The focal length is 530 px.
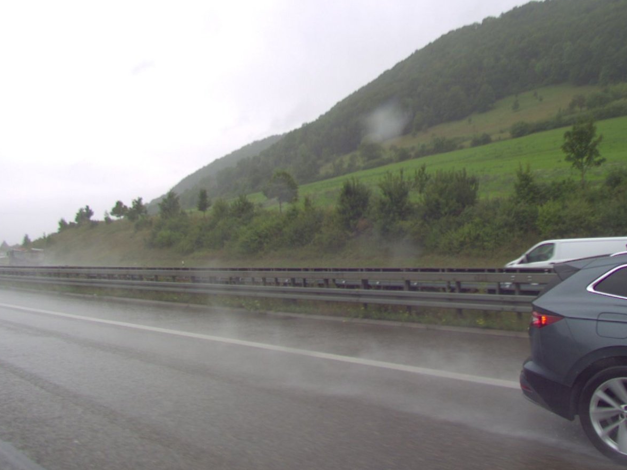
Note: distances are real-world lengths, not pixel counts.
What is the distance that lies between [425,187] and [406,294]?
127 ft

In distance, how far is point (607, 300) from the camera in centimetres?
379

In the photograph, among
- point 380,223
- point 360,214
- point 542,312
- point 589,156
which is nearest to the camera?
point 542,312

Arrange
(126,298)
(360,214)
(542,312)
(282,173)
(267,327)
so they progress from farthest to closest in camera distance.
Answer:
(282,173) > (360,214) > (126,298) > (267,327) > (542,312)

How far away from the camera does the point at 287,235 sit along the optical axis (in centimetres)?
5239

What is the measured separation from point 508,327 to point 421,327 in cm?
712

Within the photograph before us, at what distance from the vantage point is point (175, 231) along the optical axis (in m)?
76.0

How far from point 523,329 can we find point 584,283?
803 millimetres

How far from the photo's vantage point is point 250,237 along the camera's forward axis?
2202 inches

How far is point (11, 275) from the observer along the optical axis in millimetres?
37891

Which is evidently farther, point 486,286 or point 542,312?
point 486,286

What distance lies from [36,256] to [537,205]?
68336mm

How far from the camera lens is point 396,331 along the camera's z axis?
38.7 ft

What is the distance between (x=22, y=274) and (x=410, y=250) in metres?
26.1

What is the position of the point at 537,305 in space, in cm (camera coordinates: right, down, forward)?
(181, 55, 414)

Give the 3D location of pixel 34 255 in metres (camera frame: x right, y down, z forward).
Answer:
(-38.90, 2.84, 77.15)

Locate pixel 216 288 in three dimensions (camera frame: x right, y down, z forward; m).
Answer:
(-3.06, 1.64, 17.02)

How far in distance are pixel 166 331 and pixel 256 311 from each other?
4.09m

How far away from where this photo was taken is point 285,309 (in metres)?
14.8

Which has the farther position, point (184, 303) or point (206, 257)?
point (206, 257)

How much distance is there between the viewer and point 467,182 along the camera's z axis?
41048 mm

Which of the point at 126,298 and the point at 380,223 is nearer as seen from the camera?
the point at 126,298

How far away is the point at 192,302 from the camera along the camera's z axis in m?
18.2
